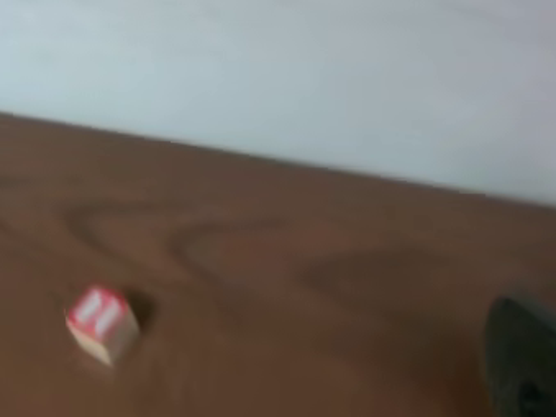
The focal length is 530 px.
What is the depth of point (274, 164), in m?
0.456
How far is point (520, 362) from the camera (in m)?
0.081
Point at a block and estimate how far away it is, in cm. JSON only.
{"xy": [100, 319], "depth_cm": 33.3}
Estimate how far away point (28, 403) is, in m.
0.329
